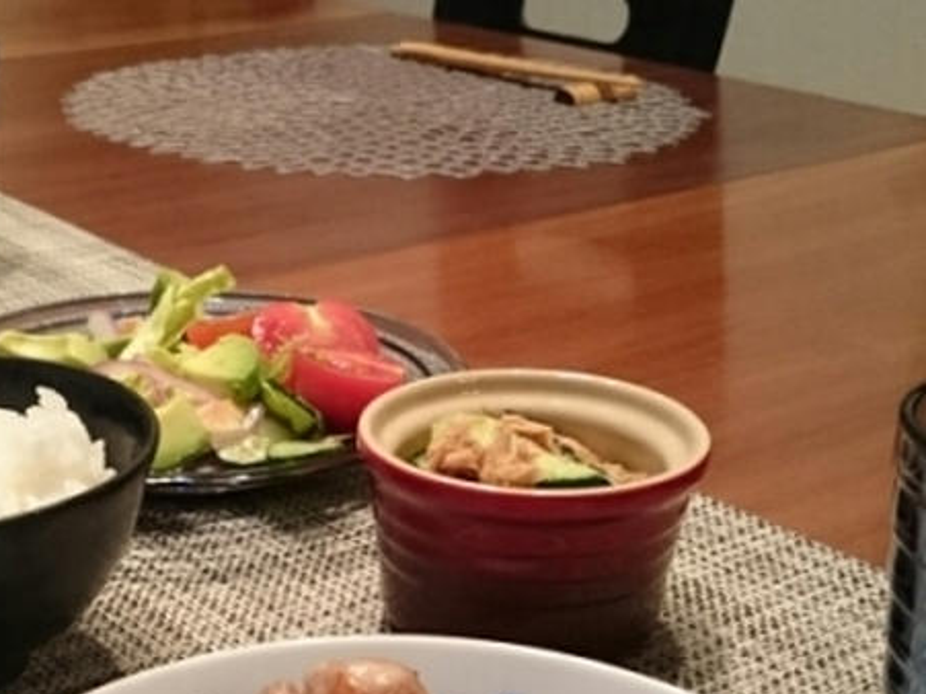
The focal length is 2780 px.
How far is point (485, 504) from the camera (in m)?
0.747
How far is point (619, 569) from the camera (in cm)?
75.8
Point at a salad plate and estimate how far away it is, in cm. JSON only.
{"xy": [212, 469], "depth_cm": 87.7}
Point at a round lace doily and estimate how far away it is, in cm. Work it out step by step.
Location: (366, 113)
Edges: (64, 101), (692, 126)
Span in pixels = √((692 − 64)² + (126 − 101)²) = 628 px
Physical span ≈ 32.1 cm
Distance = focal length × physical span / span in pixels = 2780 × 32.1 / 628 = 142.1 cm
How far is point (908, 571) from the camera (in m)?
0.648
